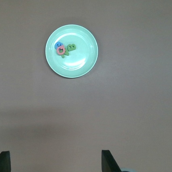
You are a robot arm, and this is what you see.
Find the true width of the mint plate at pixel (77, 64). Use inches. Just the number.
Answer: 7.8
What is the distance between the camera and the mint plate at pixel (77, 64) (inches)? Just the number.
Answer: 23.7
